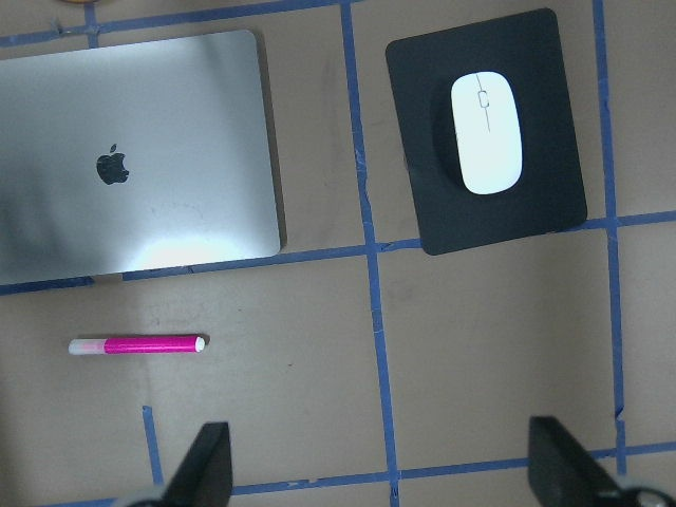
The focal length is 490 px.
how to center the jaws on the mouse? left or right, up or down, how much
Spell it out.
Right twelve centimetres / up fourteen centimetres.

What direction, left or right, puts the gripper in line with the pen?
Left.

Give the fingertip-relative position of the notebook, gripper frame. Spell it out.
Left twenty-one centimetres / up ten centimetres / forward thirty-three centimetres.

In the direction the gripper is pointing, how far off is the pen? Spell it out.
Thirty-two centimetres.

